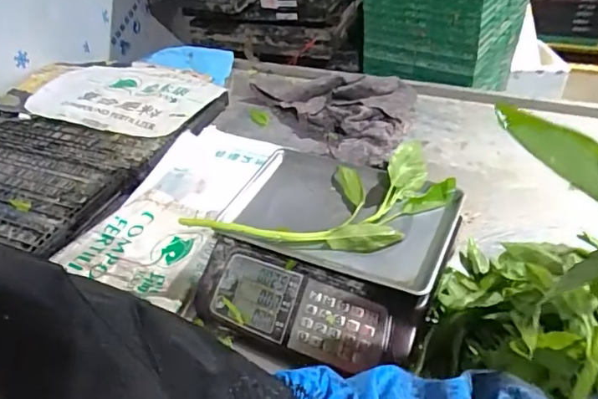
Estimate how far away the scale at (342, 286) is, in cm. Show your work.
Edge pixels: (218, 217), (437, 282)
True span ≈ 36.4 cm
Span in the image = √((437 - 218)² + (282 - 217)²) = 228 px
Focal length ≈ 510 px
Depth = focal length × true span / span in the image = 510 × 36.4 / 228 = 81.4 cm
